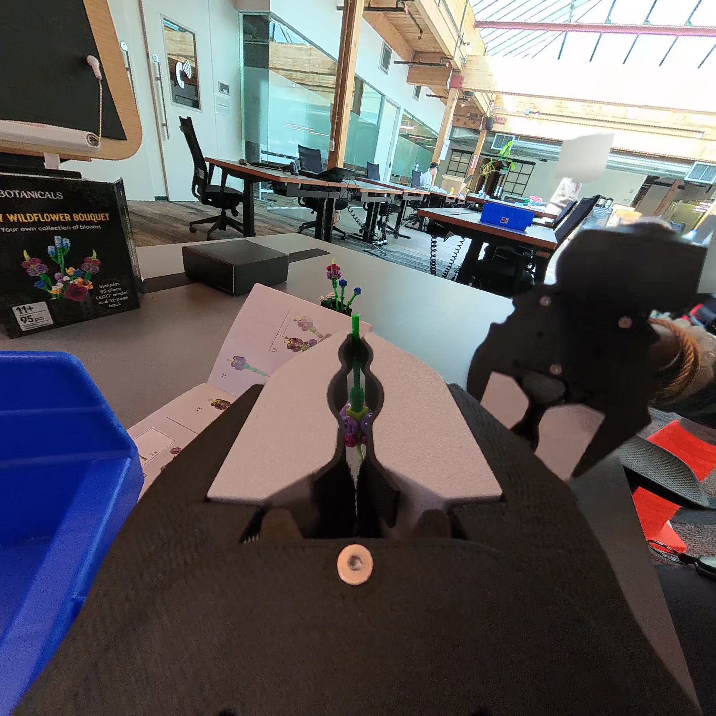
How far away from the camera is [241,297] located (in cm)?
44.2

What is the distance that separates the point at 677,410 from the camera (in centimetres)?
24.0

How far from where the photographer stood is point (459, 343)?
0.443 m

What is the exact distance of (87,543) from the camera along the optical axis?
0.112m

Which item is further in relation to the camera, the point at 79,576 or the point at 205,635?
the point at 79,576

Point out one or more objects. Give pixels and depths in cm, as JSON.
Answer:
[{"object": "blue bin", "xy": [58, 445], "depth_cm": 13.4}, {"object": "open instruction booklet", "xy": [267, 348], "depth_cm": 26.1}, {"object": "purple lego flower", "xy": [353, 426], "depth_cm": 14.6}, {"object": "black box", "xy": [234, 263], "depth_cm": 41.6}]

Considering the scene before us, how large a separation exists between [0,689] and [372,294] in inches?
21.15

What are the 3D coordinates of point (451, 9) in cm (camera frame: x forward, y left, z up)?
(464.5, -145.0, 538.9)

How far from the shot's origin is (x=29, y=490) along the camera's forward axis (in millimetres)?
138

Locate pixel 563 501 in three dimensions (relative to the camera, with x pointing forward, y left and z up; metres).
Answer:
(0.062, -0.043, -0.030)

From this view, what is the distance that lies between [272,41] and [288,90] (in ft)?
1.816

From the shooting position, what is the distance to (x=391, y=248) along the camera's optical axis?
165.37 inches

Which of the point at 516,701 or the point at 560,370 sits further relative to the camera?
the point at 560,370

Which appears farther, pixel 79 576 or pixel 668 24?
pixel 668 24

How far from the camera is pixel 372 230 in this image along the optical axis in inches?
163.91

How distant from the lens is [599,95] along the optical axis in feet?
15.727

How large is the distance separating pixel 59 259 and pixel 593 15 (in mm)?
7137

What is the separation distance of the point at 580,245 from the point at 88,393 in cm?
20.5
